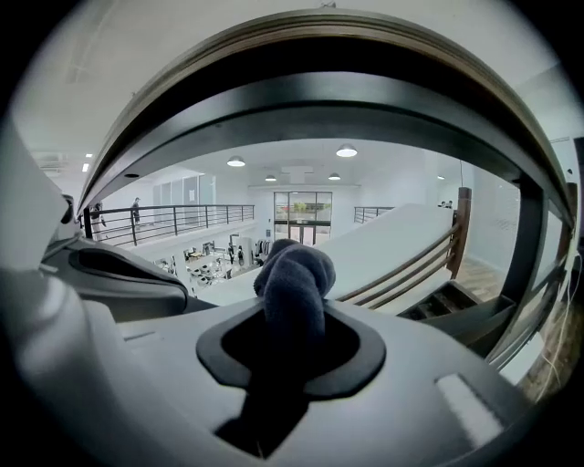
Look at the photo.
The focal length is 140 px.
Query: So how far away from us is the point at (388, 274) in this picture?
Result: 1.45 metres
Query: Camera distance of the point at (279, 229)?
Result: 8.29 metres
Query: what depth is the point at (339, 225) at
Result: 7.53 metres
